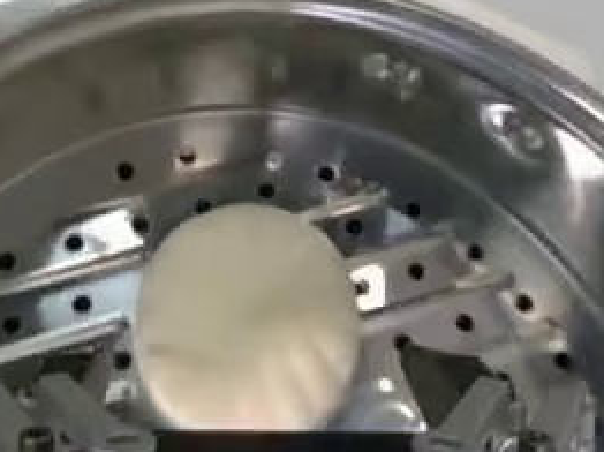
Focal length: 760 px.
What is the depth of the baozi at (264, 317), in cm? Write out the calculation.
Actual span ≈ 7.3 cm
Opposite edges: (134, 317), (360, 317)
Span in pixels = 360 - 134 = 226 px
Depth = focal length × actual span / span in pixels = 760 × 7.3 / 226 = 24.5 cm
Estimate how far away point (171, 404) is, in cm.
23.2
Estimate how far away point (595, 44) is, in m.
0.508
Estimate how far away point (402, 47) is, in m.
0.251
